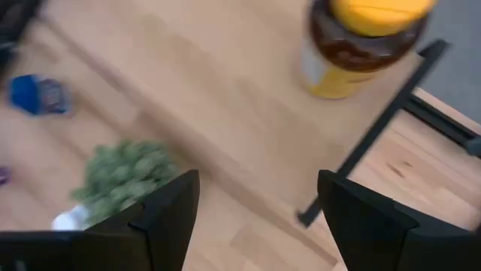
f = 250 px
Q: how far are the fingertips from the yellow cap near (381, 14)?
roughly 10.4 centimeters
